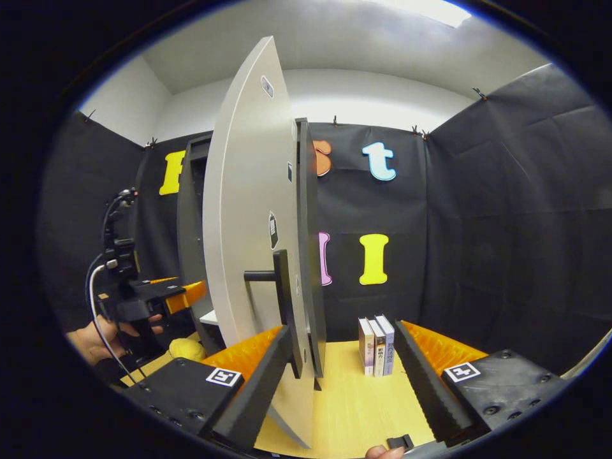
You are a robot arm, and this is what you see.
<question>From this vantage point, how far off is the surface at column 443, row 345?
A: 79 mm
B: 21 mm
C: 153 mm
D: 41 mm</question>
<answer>A</answer>
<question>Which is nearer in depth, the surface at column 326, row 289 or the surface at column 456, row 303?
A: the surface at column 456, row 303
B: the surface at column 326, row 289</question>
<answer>A</answer>
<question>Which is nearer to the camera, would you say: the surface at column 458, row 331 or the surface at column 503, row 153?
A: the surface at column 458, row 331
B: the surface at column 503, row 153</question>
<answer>B</answer>
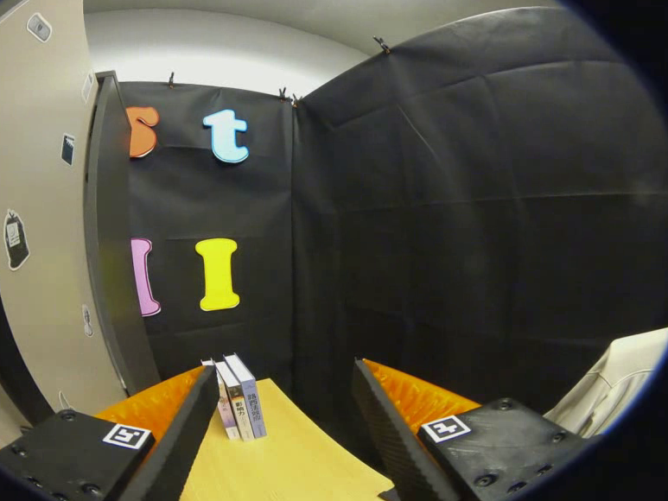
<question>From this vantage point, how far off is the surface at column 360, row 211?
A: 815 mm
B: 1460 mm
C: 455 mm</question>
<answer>A</answer>
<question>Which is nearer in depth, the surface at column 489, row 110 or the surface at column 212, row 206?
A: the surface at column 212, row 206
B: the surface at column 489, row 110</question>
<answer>B</answer>
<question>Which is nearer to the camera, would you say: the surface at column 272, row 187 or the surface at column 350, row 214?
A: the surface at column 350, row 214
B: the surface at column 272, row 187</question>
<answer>A</answer>
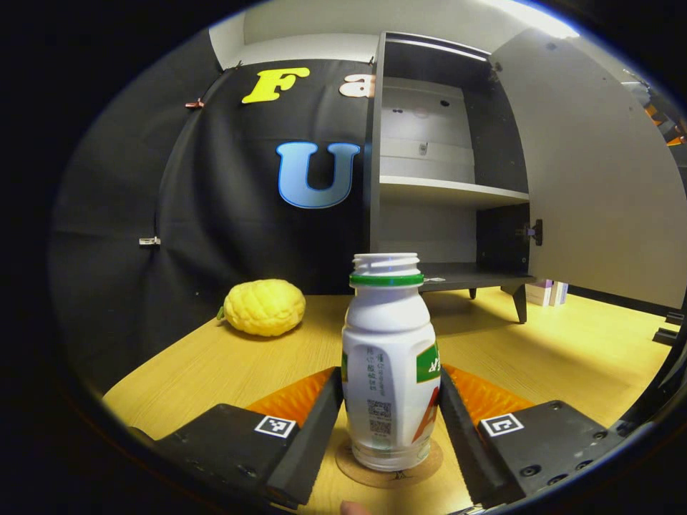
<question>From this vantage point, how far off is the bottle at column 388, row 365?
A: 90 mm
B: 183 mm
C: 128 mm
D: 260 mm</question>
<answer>A</answer>
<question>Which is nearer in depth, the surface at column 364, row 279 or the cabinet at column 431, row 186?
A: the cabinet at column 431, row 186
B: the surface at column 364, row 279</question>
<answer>B</answer>
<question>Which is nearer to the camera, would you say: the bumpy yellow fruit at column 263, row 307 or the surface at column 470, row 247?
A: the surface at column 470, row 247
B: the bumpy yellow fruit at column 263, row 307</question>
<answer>B</answer>
